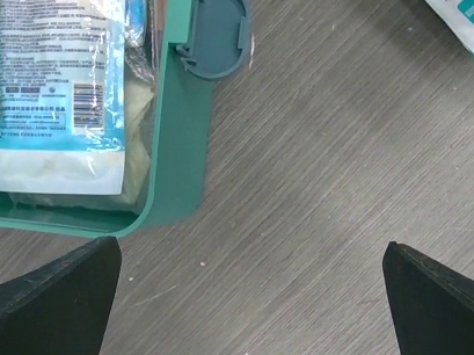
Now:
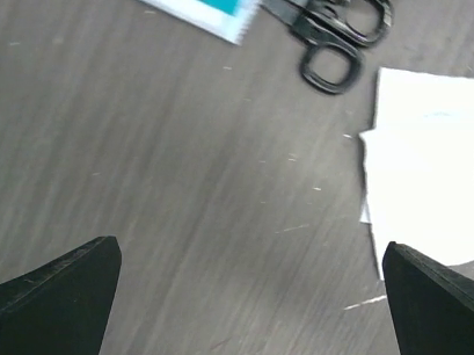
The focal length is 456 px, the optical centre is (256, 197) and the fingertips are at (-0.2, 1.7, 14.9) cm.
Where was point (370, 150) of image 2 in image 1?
out of view
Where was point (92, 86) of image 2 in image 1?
[345, 66]
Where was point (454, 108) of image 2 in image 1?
out of view
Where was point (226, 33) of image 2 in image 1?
out of view
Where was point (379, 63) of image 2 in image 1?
out of view
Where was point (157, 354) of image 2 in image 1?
[315, 291]
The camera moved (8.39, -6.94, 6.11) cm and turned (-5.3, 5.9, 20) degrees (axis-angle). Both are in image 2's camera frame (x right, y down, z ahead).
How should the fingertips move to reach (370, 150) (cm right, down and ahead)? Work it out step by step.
In image 1: out of view, so can't triangulate
Estimated depth ≈ 25.5 cm
Right of the camera = (x - centre x) × depth / focal length = (370 - 256) × 25.5 / 456 = 6.4 cm
Down from the camera = (y - centre y) × depth / focal length = (150 - 197) × 25.5 / 456 = -2.6 cm
Offset = (right, down, depth) - fingertips = (6.4, -2.6, 25.5) - (-0.2, 1.7, 14.9) = (6.6, -4.3, 10.6) cm
Between the fingers? no
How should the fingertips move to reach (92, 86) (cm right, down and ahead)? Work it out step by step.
In image 1: (345, 66)
Lens distortion: small
With the camera's turn undone = (345, 66) rotated by (5.3, -5.9, -20) degrees = (242, 6)
Disparity in x = 242 - 92 = 150 px
Pixels from centre = 242 - 256 = -14 px
Depth = (focal length × move right - pixels from centre × move ahead) / disparity = (456 × 8.39 - (-14) × 6.11) / 150 = (3825.84 - (-85.54)) / 150 = 3911.38 / 150 = 26.1 cm
Right of the camera = (x - centre x) × depth / focal length = (92 - 256) × 26.1 / 456 = -9.4 cm
Down from the camera = (y - centre y) × depth / focal length = (86 - 197) × 26.1 / 456 = -6.4 cm
Offset = (right, down, depth) - fingertips = (-9.4, -6.4, 26.1) - (-0.2, 1.7, 14.9) = (-9.2, -8.1, 11.2) cm
Between the fingers? no
